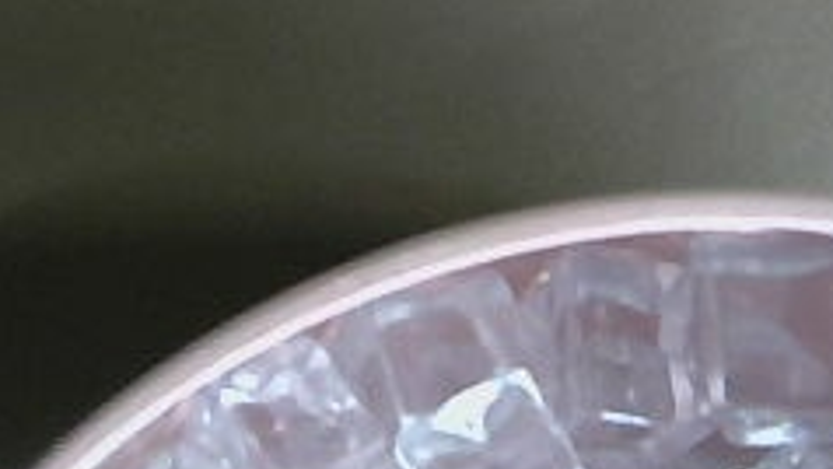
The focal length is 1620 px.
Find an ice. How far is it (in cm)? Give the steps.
Position in the image: (768, 309)
Endpoints: (773, 236), (773, 442)
Size in pixels = 442 − 236 = 206 px
True size ≈ 2.7 cm
Depth = focal length × true size ÷ size in pixels = 1620 × 2.7 ÷ 206 = 21.2 cm
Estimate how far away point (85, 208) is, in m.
0.26
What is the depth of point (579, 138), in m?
0.26
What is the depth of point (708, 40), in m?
0.26
